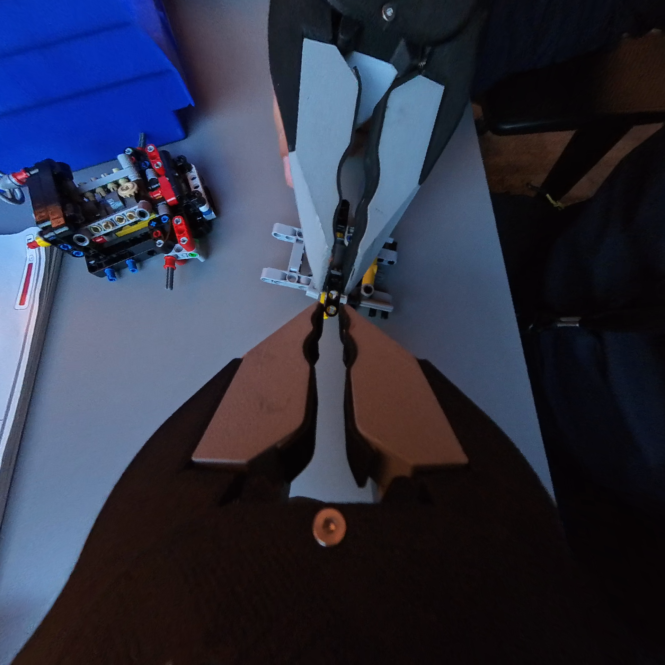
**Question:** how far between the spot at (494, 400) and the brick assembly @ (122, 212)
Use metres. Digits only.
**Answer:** 0.268

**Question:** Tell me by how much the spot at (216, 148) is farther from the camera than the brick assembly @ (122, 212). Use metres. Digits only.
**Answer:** 0.053

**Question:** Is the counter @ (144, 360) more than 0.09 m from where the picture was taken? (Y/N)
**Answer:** Y.

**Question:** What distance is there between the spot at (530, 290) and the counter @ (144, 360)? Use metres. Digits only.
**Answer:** 0.333

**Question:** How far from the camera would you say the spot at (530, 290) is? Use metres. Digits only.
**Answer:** 0.269

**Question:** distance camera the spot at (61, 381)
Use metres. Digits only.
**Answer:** 0.186

